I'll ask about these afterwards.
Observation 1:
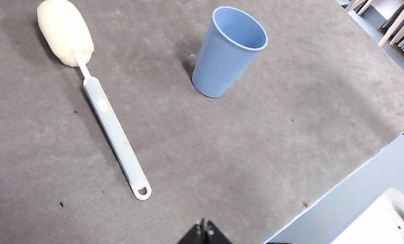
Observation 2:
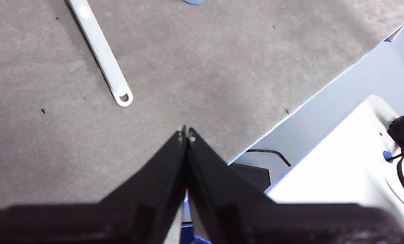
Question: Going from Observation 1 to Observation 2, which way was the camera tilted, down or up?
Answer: Down.

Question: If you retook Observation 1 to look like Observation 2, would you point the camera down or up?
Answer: Down.

